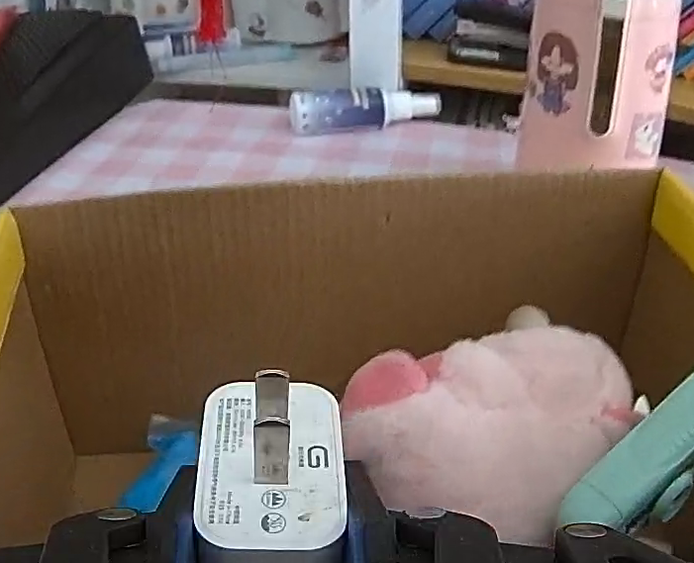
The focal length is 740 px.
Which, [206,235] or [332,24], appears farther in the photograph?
[332,24]

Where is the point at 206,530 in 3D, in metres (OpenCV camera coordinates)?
(-0.021, 0.038, 0.106)

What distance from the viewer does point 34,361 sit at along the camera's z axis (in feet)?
0.782

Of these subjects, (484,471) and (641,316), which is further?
(641,316)

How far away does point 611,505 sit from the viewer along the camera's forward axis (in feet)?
0.521

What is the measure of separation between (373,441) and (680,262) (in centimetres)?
14.7

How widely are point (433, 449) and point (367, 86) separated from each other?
442 mm

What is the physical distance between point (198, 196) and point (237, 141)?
1.080 ft

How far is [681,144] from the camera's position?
57.6 centimetres

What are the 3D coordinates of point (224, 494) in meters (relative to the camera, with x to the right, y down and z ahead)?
(-0.019, 0.034, 0.113)

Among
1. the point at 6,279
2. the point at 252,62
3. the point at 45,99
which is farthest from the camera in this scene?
the point at 252,62

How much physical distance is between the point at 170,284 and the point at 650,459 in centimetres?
16.3

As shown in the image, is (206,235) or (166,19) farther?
(166,19)

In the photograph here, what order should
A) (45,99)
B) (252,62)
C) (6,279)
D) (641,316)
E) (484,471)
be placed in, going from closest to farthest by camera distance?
(484,471), (6,279), (641,316), (45,99), (252,62)

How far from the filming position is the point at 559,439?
0.591 ft

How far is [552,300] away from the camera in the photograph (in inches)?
10.83

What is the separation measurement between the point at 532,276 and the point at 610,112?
0.467ft

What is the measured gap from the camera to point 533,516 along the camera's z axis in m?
0.167

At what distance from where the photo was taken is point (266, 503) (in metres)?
0.112

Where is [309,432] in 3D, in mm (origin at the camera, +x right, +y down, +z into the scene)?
(-6, 26, 126)

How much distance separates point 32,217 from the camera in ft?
0.740

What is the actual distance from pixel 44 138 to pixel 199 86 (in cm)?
18.7

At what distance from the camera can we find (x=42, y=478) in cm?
23.0
